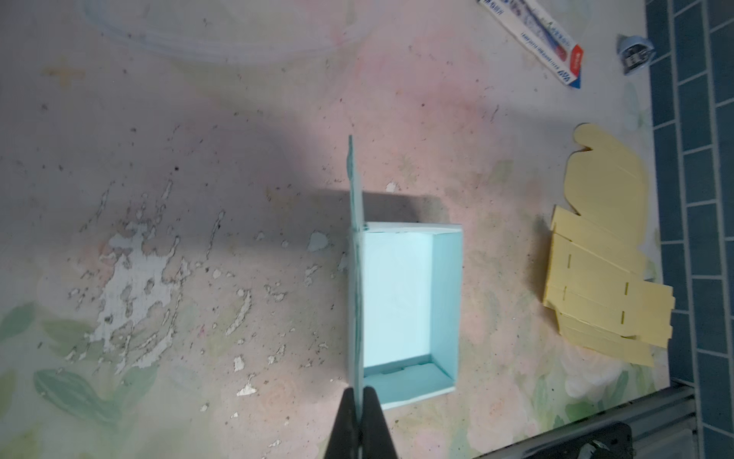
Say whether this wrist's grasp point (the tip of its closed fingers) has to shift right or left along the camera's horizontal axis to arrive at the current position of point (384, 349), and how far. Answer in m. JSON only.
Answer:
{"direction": "right", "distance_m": 0.030}

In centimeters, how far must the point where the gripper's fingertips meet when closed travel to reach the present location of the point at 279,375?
17.7

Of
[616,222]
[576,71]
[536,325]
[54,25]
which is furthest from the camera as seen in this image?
[616,222]

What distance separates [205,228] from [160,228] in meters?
0.033

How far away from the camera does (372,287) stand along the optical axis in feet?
0.882

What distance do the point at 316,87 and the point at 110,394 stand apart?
311 mm

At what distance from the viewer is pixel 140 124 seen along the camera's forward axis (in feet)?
0.710

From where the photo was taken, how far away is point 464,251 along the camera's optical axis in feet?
1.051

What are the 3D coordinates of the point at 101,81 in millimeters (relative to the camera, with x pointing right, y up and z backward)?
(-207, 129, -209)

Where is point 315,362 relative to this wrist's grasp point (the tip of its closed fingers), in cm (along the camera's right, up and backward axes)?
(-4.0, -5.3, -16.1)

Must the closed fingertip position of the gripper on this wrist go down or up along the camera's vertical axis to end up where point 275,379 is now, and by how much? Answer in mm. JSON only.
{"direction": "down", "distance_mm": 62}

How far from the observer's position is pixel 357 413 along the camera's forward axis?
0.080 meters

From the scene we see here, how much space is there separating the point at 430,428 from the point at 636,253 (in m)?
0.449

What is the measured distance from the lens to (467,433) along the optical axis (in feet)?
1.025

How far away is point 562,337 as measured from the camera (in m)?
0.372

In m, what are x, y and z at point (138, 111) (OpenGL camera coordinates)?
(-0.183, 0.110, -0.216)

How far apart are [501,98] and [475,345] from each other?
1.018 ft

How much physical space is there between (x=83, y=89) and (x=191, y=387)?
24.2cm

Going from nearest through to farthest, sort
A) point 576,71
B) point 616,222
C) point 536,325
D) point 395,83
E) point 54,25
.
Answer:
point 54,25 < point 395,83 < point 536,325 < point 576,71 < point 616,222

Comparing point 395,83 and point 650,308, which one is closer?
point 395,83

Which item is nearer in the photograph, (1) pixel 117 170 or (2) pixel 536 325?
(1) pixel 117 170

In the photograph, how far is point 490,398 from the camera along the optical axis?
0.325 m

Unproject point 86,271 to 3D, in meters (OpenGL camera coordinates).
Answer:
(-0.212, -0.015, -0.201)

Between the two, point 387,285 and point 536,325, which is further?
point 536,325

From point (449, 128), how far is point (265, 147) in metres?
0.223

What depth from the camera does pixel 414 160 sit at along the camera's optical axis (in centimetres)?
30.2

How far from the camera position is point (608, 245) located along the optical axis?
0.408 m
